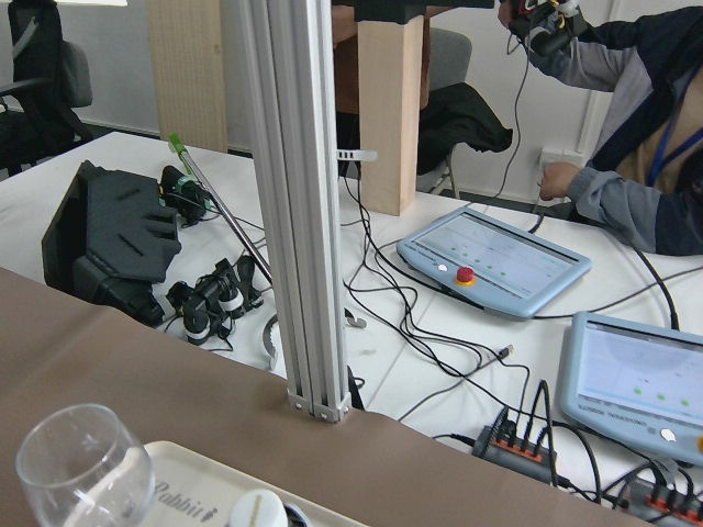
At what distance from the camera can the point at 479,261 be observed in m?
0.93

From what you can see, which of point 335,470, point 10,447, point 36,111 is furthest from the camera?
point 36,111

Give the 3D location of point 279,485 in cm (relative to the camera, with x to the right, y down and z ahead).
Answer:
(-7.3, 22.4, 50.8)

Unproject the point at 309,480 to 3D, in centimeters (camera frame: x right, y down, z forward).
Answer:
(-4.4, 22.0, 51.1)

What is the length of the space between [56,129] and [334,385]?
2586 mm

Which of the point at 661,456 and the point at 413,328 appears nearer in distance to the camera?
the point at 661,456

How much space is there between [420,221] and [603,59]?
52.9 centimetres

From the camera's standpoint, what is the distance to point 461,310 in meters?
0.86

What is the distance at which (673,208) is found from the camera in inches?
37.68

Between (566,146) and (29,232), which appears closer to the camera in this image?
(29,232)

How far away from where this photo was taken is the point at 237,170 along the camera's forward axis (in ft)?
4.41

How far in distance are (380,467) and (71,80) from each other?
265.6 centimetres

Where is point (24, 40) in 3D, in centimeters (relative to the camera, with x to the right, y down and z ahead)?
(-160.5, -108.7, 247.0)

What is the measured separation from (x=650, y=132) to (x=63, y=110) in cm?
254.8

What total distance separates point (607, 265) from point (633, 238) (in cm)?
10.4

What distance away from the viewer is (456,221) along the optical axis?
104.3cm

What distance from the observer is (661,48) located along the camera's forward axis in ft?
3.31

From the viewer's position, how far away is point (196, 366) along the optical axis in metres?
0.64

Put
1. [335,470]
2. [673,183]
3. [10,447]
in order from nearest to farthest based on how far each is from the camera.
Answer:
[335,470] < [10,447] < [673,183]

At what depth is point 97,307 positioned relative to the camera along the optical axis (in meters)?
0.73

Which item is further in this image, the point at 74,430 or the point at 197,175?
the point at 197,175

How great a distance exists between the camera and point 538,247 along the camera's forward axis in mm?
953

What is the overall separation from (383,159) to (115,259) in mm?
552
